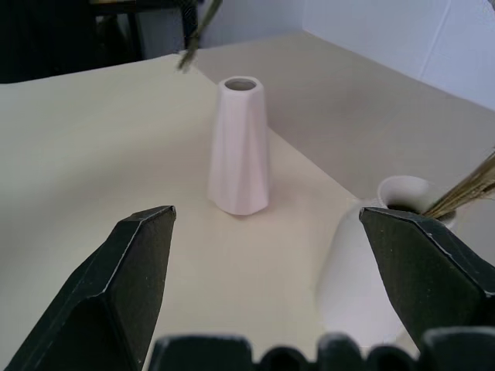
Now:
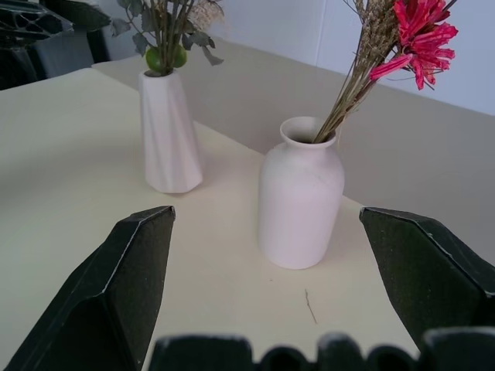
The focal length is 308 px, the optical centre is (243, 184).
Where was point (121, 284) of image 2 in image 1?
on the gripper
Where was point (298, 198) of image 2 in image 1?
hidden
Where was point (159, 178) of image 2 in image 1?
[222, 195]
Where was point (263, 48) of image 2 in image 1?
[361, 52]
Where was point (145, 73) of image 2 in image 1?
[226, 83]
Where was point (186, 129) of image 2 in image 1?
[260, 149]
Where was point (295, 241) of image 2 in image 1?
[366, 319]
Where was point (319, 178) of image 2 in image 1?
hidden
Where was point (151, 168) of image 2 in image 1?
[216, 183]
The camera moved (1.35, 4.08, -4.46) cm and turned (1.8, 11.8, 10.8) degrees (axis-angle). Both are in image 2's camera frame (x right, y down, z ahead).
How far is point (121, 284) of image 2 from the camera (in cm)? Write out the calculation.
Same point in image 1: it moves with the camera, so can't triangulate
Depth ≈ 6.3 cm
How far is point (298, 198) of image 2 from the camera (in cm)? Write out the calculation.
Same point in image 1: hidden, so can't triangulate
Depth ≈ 25.3 cm
